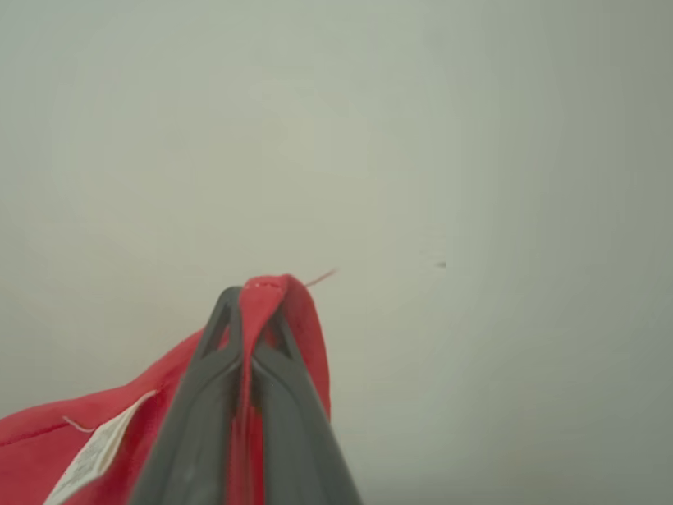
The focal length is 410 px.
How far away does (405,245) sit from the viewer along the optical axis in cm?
44.4

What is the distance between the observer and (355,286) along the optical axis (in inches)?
17.14

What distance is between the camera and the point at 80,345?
1.226 feet

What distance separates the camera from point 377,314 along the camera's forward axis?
0.448 meters

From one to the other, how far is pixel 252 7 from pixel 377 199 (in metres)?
0.212

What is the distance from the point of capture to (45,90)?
35.5 centimetres

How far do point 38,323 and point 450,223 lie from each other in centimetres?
44.3

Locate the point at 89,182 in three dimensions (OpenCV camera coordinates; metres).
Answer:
(-0.250, -0.073, 0.378)

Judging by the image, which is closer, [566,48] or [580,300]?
[566,48]

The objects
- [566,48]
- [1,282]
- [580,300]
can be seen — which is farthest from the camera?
[580,300]

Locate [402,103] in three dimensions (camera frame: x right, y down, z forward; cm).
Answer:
(6.0, -14.0, 40.9)

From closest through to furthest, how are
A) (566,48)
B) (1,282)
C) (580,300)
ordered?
(1,282), (566,48), (580,300)

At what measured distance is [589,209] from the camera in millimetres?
455

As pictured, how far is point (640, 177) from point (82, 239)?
562 millimetres

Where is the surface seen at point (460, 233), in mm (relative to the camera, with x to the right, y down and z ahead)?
(127, -19, 451)

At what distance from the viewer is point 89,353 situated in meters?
0.376

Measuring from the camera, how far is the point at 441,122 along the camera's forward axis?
0.418m

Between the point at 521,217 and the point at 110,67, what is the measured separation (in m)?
0.436

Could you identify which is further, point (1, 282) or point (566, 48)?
point (566, 48)

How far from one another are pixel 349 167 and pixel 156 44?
0.219 metres

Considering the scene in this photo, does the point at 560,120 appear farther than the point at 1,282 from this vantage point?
Yes

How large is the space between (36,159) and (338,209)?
1.024 ft

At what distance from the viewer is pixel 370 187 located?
1.399 feet
